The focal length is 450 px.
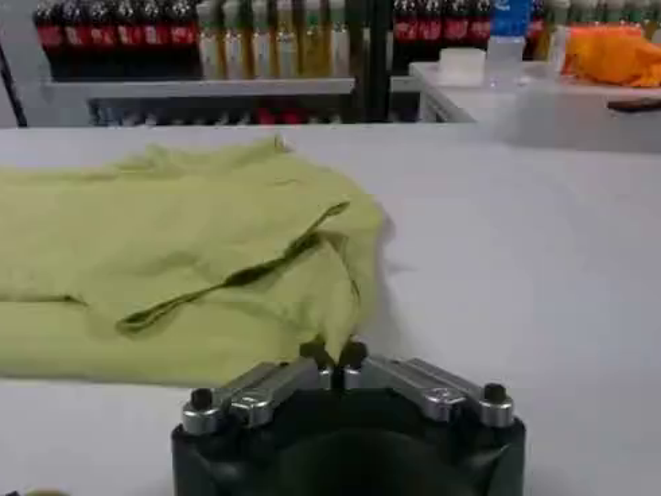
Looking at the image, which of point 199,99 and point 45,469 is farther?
point 199,99

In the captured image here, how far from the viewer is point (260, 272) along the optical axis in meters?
0.291

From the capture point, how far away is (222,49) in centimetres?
124.8

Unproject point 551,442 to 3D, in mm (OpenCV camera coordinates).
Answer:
(94, 83, 188)

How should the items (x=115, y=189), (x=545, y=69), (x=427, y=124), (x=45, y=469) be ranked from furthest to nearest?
(x=545, y=69), (x=427, y=124), (x=115, y=189), (x=45, y=469)

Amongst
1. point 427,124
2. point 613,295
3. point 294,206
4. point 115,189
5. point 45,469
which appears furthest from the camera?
point 427,124

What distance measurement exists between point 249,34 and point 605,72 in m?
0.881

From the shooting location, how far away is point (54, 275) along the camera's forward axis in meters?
0.289

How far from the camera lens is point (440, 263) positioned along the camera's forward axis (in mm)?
313

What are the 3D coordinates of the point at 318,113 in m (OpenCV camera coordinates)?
(-0.041, -0.442, 1.482)

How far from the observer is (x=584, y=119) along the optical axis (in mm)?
657

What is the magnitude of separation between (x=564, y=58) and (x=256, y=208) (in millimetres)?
902

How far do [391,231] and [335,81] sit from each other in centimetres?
102.8

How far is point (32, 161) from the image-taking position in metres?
0.502

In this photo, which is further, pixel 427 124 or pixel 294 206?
pixel 427 124

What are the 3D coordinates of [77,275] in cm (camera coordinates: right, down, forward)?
(-16.7, 1.8, 28.8)

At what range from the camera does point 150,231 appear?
0.342m

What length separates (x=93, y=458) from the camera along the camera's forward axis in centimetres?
18.0

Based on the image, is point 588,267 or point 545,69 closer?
point 588,267

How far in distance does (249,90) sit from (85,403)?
1196mm

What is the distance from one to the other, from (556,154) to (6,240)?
1.819 feet

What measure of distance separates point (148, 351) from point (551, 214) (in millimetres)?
331

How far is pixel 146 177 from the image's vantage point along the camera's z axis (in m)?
0.442
